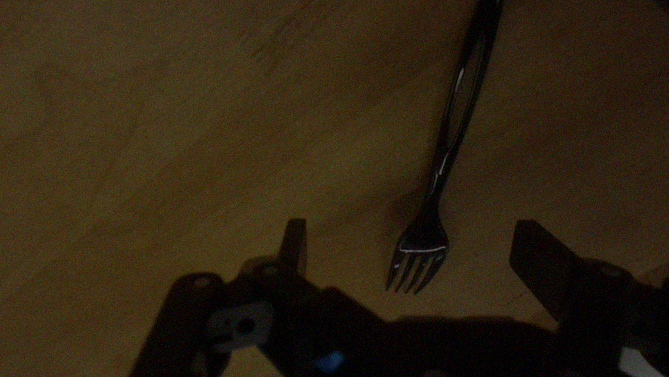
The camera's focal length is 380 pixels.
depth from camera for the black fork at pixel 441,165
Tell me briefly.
Approximately 7.8 inches.
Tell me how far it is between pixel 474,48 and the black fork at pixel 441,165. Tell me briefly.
Around 2.3 inches, point to point.
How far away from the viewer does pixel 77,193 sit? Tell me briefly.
The depth is 8.3 inches.
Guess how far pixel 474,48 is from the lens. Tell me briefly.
It's 6.9 inches away.
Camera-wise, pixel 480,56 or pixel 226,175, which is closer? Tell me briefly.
That would be pixel 480,56.
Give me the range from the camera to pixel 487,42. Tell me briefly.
Estimated at 6.8 inches.
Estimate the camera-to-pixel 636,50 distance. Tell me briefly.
7.1 inches, roughly.
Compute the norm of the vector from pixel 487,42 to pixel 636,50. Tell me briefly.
2.9 inches
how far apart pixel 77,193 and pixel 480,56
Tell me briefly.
Just about 8.7 inches.
